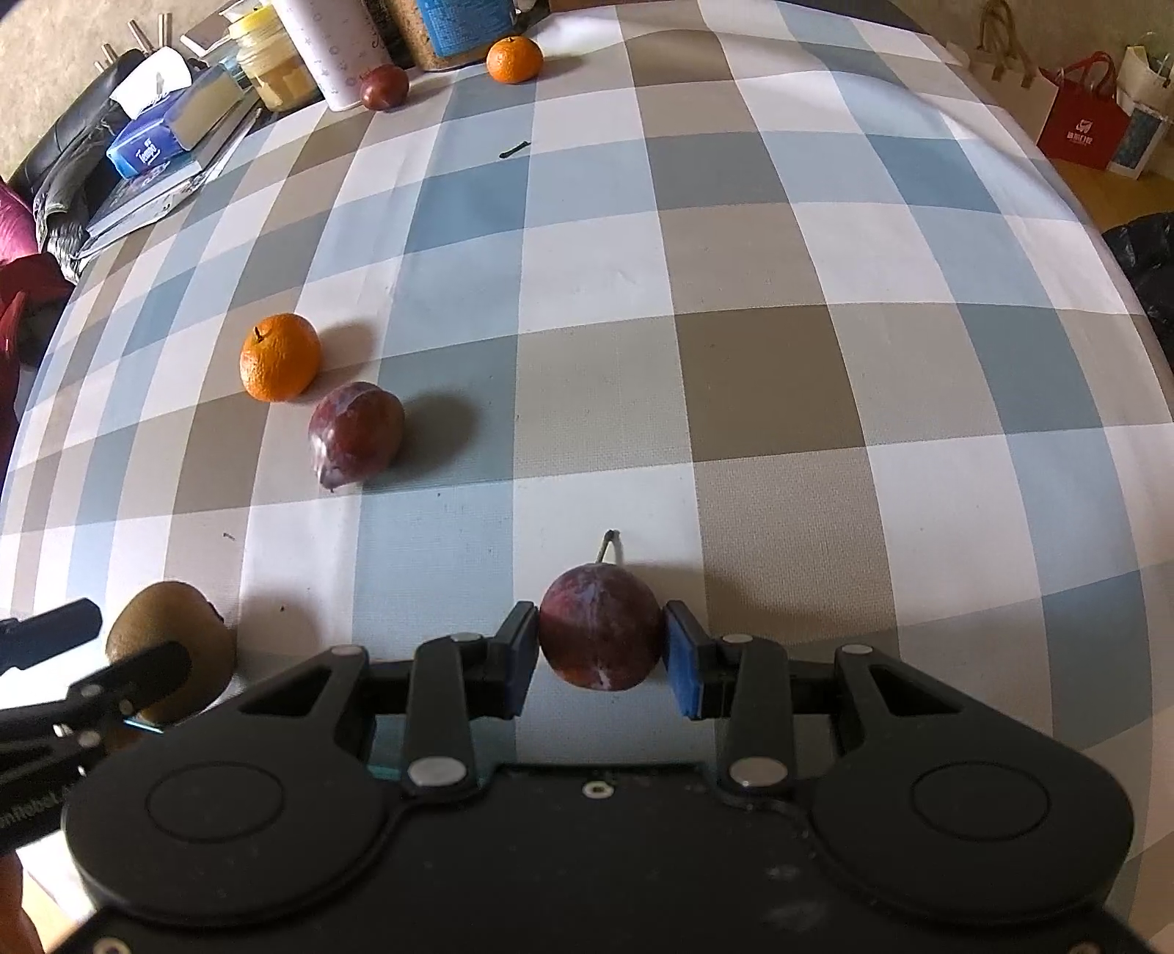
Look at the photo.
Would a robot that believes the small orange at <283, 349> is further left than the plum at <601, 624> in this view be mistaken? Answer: No
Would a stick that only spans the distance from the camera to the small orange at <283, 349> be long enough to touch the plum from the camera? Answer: Yes
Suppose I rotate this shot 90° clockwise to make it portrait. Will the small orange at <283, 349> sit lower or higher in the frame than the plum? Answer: Higher
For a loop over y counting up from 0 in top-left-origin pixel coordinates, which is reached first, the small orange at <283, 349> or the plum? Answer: The small orange
